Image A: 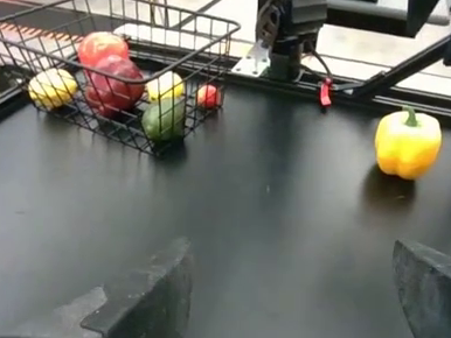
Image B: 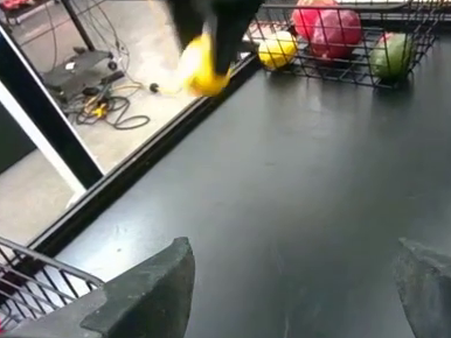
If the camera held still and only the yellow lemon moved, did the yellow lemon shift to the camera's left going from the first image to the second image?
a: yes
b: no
b
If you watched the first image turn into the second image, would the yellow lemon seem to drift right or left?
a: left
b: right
b
